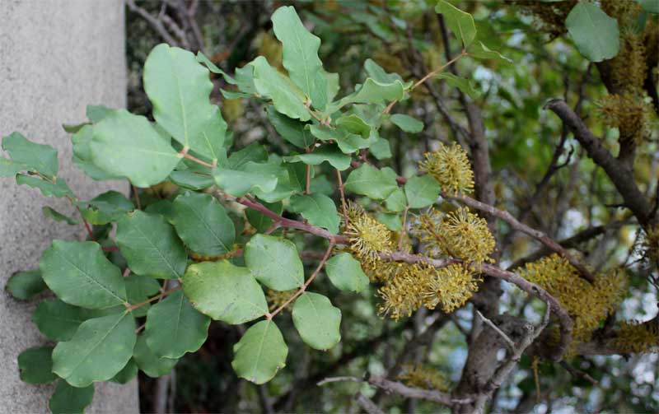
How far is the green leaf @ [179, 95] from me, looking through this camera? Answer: 449mm
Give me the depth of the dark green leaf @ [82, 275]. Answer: 517mm
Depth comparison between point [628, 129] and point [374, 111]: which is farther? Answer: point [628, 129]
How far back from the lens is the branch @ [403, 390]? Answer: 627mm
